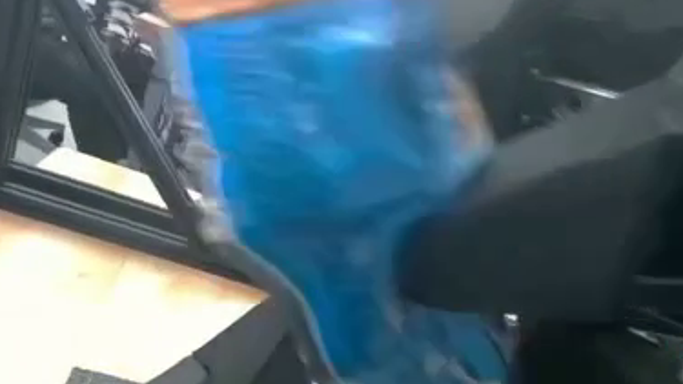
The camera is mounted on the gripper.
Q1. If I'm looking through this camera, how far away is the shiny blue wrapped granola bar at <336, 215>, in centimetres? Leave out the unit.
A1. 7.1

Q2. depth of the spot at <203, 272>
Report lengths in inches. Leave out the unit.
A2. 24.7

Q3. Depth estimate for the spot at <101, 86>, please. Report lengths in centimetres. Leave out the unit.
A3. 55.3

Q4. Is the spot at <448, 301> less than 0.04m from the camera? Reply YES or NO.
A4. NO

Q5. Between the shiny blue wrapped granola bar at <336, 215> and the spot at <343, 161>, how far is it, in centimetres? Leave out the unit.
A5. 0.7

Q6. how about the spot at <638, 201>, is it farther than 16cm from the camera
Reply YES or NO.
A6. NO

